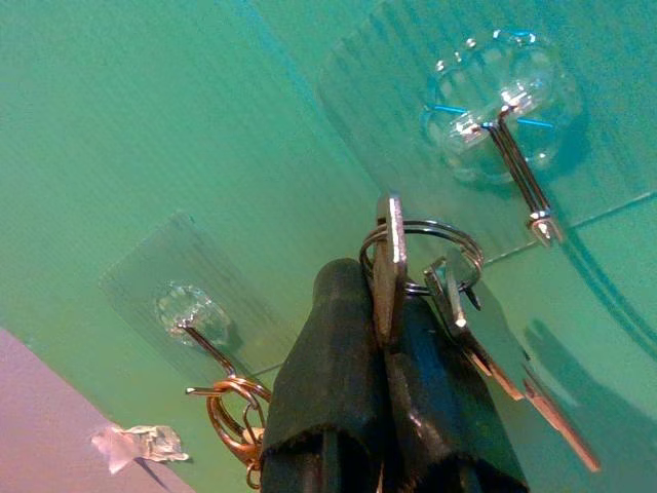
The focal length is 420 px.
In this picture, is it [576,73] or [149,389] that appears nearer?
[576,73]

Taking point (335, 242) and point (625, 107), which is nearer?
point (625, 107)

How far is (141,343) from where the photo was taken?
18.9 centimetres

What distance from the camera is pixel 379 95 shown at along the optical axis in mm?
108

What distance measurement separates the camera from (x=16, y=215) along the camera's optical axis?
0.169 meters

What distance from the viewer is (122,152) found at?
142mm

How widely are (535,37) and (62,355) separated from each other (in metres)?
0.242

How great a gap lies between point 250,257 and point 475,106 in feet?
0.292

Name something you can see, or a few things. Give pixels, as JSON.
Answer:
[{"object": "clear hook", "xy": [510, 143]}, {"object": "gold clasp", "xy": [233, 420]}]

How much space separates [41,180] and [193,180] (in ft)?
0.215

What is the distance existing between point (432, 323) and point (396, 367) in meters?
0.013

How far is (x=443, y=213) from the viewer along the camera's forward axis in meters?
0.116

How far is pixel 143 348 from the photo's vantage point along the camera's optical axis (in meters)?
0.191

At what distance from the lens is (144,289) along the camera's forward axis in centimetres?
17.0

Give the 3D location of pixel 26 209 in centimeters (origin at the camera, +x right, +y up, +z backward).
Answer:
(-12.4, 1.5, -16.6)

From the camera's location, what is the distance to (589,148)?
0.100 metres

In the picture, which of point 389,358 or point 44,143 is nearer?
point 389,358

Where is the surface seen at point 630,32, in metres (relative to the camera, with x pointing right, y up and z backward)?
(0.064, 0.046, -0.089)
